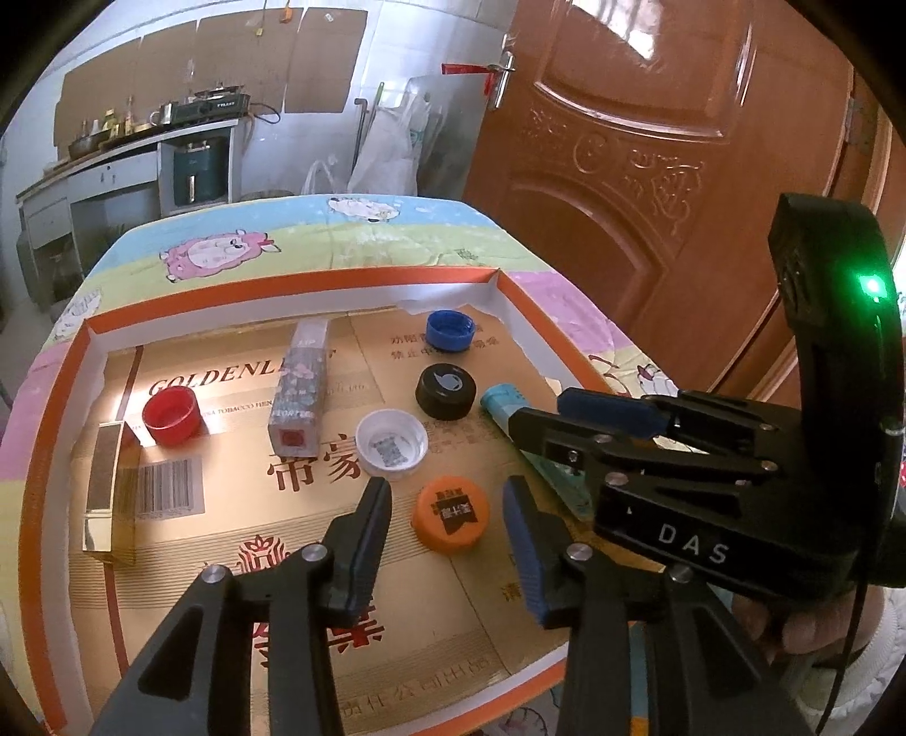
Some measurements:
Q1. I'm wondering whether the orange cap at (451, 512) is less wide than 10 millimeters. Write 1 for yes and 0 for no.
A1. 0

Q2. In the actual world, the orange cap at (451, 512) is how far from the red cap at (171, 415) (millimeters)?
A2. 136 millimeters

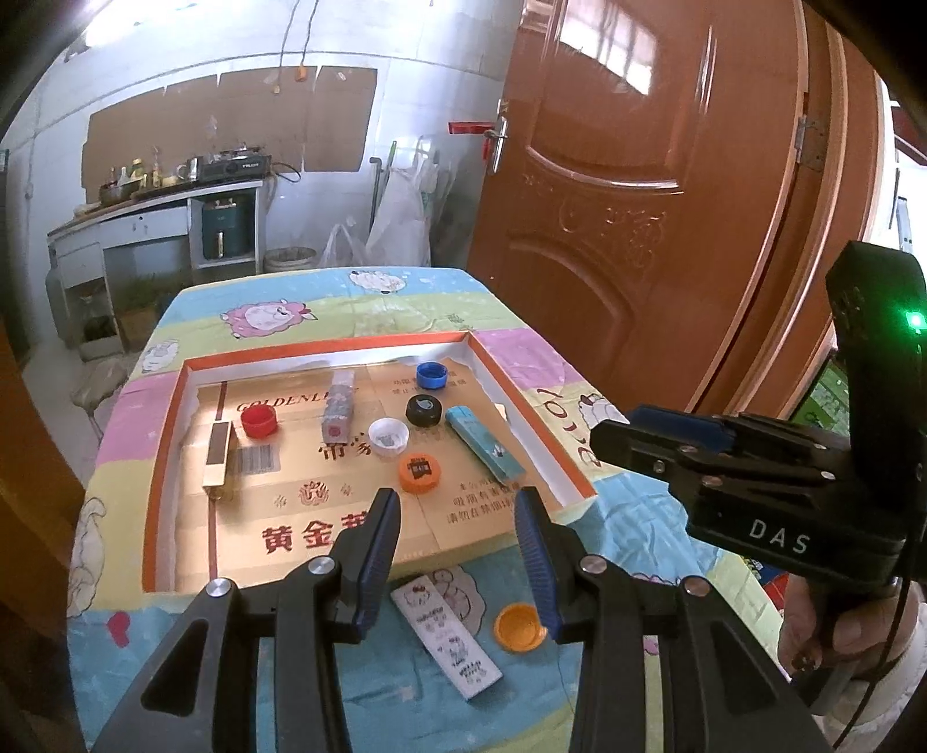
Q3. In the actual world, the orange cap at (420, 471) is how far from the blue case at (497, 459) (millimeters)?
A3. 62 millimeters

